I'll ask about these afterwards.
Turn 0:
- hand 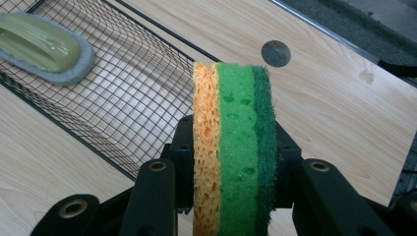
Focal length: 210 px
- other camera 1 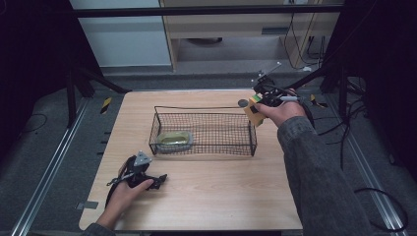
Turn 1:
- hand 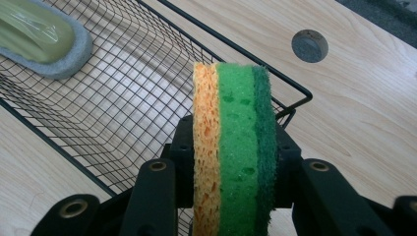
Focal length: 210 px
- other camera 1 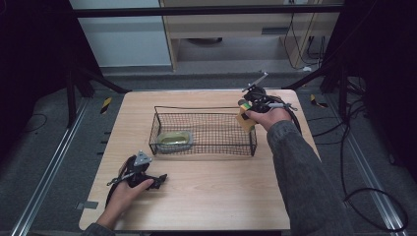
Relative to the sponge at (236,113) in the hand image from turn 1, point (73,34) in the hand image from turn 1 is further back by 18 centimetres.
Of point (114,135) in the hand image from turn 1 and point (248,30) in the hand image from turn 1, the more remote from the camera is point (248,30) in the hand image from turn 1.
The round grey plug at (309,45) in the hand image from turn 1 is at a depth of 30 centimetres.
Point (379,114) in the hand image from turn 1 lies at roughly 27 centimetres from the camera.
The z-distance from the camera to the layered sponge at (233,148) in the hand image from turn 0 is 7 centimetres.
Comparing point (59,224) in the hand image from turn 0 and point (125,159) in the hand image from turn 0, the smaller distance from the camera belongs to point (59,224) in the hand image from turn 0.
